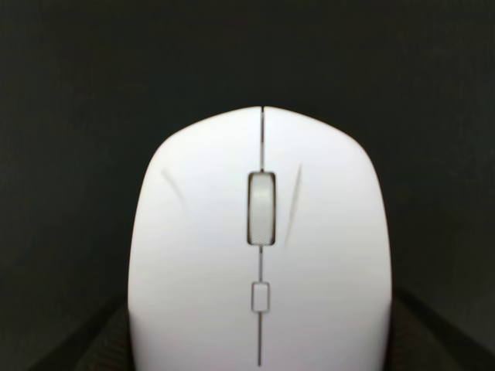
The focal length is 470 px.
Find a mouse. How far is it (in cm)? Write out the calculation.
Pixel: (260, 262)
Edges: (132, 238), (387, 238)
Size in the image = 387 - 132 = 255 px
Actual size ~ 5.8 cm
Depth = focal length * actual size / size in the image = 470 * 5.8 / 255 = 10.7 cm
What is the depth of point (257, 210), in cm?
10.4
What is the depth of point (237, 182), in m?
0.105
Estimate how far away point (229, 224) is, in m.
0.104
